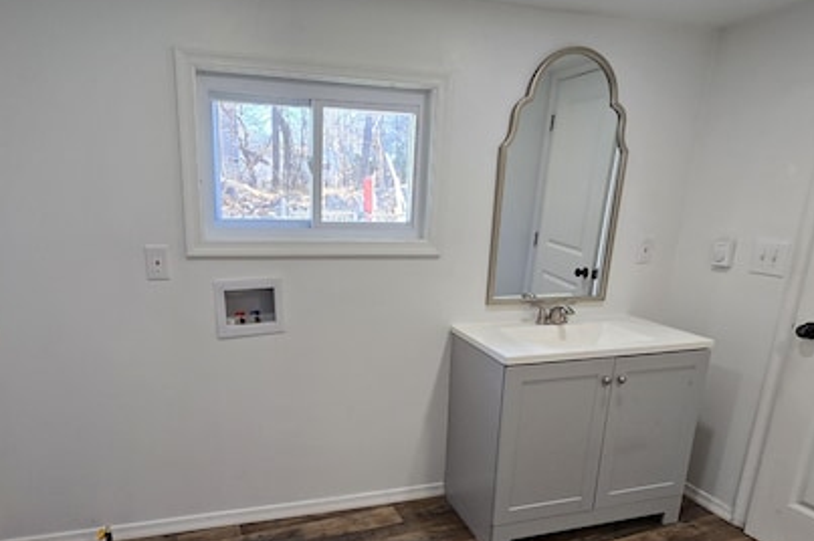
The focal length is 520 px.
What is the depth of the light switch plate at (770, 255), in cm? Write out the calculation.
Opposite edges: (751, 259), (790, 258)
True size ≈ 15.4 cm
Size in the image = √((790 - 751)² + (259 - 258)²) = 39 px
Distance = focal length · true size / size in the image = 520 · 15.4 / 39 = 205.3 cm
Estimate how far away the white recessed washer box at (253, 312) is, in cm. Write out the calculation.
Opposite edges: (215, 308), (282, 308)
True size ≈ 25.8 cm
Size in the image = 282 - 215 = 67 px
Distance = focal length · true size / size in the image = 520 · 25.8 / 67 = 200.2 cm
